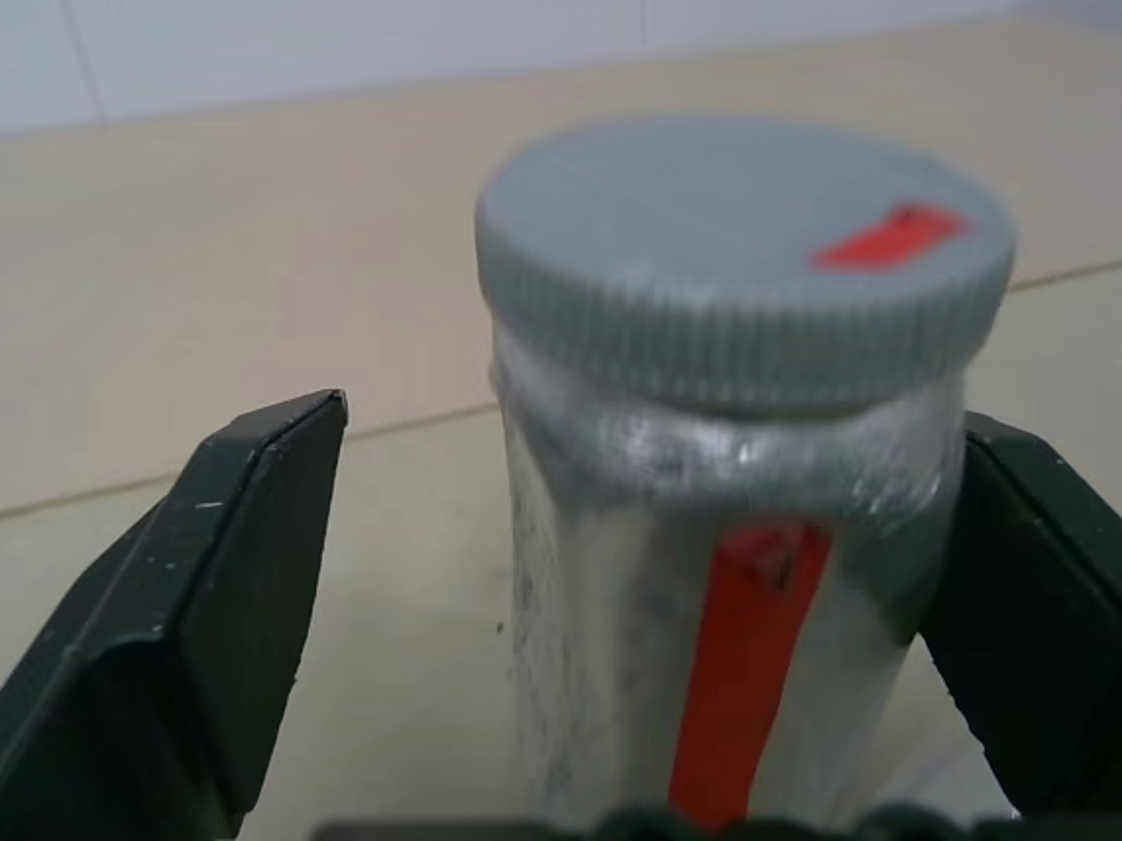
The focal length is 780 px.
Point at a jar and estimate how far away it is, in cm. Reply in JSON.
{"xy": [845, 266], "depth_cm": 5.7}
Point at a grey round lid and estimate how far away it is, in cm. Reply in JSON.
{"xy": [688, 260], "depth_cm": 5.6}
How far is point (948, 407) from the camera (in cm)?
6.7
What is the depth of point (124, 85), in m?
0.457
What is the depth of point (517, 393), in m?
0.065
